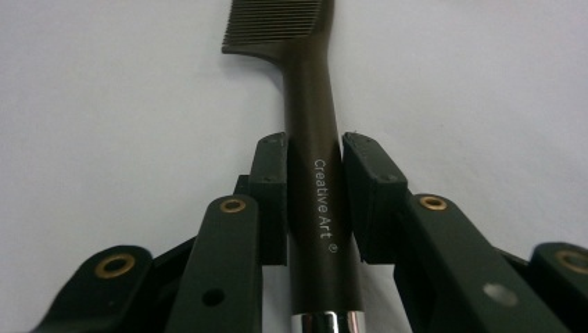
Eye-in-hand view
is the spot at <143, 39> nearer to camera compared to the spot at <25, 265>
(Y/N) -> N
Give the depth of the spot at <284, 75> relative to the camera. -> approximately 4.4 inches
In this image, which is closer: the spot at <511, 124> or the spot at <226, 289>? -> the spot at <226, 289>
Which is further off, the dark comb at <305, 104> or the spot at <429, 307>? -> the dark comb at <305, 104>
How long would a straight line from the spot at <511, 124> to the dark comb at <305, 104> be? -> approximately 3.3 inches
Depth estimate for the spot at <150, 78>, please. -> approximately 5.1 inches
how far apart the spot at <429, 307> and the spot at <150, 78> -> approximately 5.2 inches
